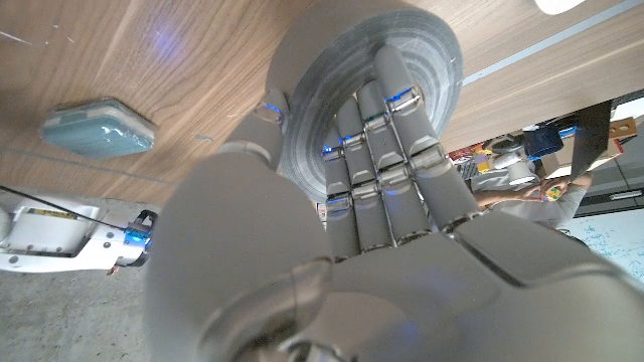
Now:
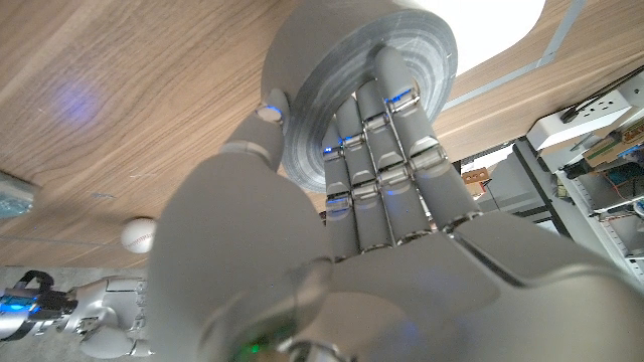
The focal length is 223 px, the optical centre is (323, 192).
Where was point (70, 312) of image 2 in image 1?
hidden
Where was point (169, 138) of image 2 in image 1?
[267, 66]
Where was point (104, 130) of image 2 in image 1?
[209, 57]
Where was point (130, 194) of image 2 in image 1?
[226, 137]
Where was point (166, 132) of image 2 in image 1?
[266, 57]
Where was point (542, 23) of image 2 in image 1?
out of view
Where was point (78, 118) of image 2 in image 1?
[188, 42]
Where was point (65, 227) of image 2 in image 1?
[175, 169]
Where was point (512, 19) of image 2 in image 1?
out of view
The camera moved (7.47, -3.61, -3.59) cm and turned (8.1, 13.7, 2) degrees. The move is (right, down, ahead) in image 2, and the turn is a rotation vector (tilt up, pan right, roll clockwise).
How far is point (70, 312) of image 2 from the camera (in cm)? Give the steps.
In image 1: hidden, so can't triangulate
Estimated depth ~ 35.5 cm
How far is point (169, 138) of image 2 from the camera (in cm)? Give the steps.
In image 1: (267, 66)
Lens distortion: small, but non-square pixels can throw off triangulation
Estimated depth ~ 32.3 cm
